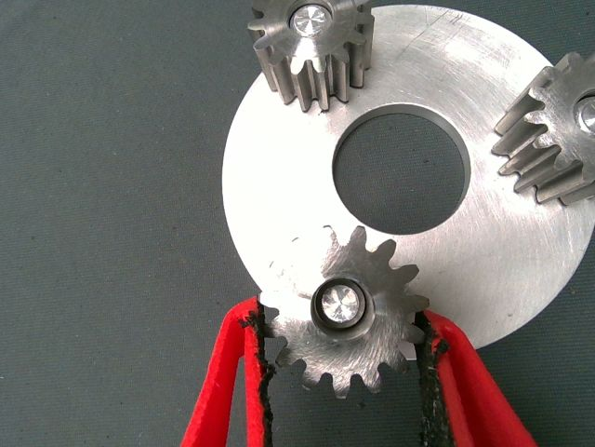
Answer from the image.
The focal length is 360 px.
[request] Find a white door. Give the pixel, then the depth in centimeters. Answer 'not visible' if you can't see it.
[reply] not visible
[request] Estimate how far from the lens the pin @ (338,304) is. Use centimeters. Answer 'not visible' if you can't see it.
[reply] 8.4 cm.
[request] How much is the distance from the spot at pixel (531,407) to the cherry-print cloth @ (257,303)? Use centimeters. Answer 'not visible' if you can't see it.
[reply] not visible
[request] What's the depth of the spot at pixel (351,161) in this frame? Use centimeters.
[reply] 13.9 cm.
